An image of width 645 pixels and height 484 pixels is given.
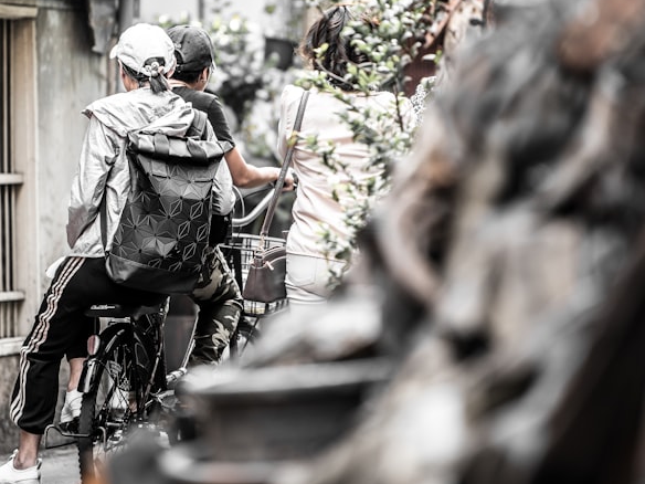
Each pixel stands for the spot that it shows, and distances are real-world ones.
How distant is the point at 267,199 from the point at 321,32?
3.76 meters

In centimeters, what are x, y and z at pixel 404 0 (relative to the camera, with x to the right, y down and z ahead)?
(29, -84, 1180)

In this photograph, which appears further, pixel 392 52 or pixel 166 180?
pixel 166 180

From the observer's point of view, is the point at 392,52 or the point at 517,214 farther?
the point at 392,52

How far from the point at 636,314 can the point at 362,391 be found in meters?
1.18

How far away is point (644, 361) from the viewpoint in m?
4.07

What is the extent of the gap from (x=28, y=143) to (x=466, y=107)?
14.4m

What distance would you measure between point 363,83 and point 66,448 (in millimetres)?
9141

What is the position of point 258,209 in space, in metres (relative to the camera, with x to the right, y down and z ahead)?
(-0.32, -0.17, 17.23)

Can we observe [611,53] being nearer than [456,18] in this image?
Yes

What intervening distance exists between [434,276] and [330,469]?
2.38 feet

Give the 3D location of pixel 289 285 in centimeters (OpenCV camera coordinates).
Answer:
(-13, 18, 1385)

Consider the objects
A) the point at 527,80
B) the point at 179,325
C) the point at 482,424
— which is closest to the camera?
the point at 482,424

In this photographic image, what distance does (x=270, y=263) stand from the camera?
49.1 ft

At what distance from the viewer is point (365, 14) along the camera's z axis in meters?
12.0

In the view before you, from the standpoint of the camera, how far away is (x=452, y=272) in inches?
196

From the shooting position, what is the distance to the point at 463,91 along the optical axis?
5.40 metres

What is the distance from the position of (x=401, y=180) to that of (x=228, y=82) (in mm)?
21635

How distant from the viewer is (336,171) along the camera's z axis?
11352mm

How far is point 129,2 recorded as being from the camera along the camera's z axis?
67.1 ft

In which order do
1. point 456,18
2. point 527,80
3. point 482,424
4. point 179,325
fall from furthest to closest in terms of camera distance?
1. point 179,325
2. point 456,18
3. point 527,80
4. point 482,424

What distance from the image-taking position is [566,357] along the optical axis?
162 inches

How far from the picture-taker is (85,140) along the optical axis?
14.7 m
